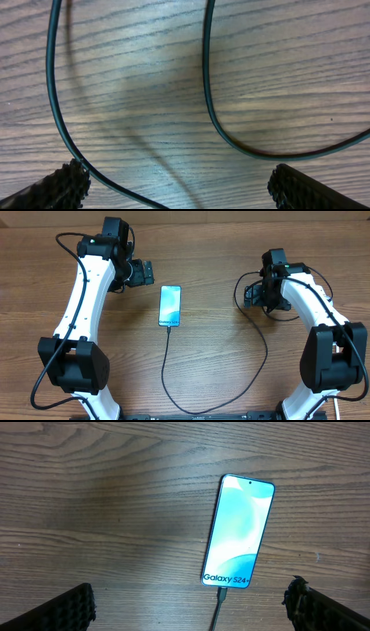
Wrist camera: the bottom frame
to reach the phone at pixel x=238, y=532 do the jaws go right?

yep

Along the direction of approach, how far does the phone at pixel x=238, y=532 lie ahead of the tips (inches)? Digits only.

6.3

